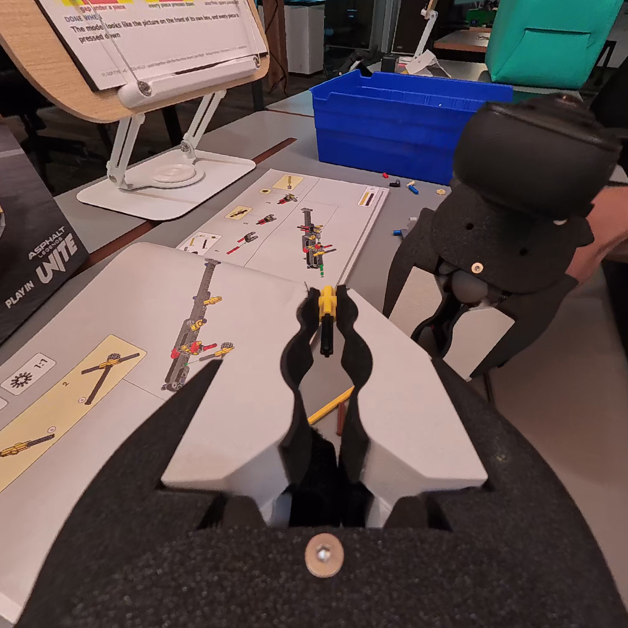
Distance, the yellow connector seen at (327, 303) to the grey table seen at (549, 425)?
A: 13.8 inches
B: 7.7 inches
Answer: B
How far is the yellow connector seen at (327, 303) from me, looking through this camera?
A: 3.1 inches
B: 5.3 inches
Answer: B
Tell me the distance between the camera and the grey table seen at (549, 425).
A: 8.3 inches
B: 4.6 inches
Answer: A
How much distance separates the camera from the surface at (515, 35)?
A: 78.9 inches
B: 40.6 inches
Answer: B
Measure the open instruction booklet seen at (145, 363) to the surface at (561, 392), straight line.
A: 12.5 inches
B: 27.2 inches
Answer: A
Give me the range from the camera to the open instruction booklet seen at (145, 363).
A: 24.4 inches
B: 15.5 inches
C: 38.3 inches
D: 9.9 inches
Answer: D
